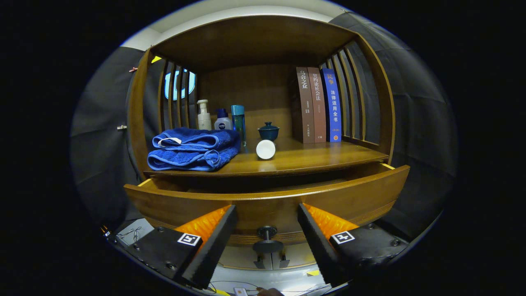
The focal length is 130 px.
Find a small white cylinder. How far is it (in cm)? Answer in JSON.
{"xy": [266, 149], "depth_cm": 24.2}
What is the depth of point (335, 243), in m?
0.06
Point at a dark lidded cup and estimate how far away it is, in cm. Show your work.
Pixel: (268, 131)
Edges: (257, 129), (278, 132)
Span in the image = sqrt((278 - 257)**2 + (132 - 129)**2) = 21 px
Actual span ~ 6.5 cm
Distance from the camera = focal length * actual span / span in the image = 130 * 6.5 / 21 = 40.2 cm
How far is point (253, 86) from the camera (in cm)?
46.3
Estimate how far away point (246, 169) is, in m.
0.21
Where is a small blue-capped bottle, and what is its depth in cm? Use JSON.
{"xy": [222, 120], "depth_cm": 39.9}
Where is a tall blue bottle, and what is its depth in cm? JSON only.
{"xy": [238, 123], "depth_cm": 37.6}
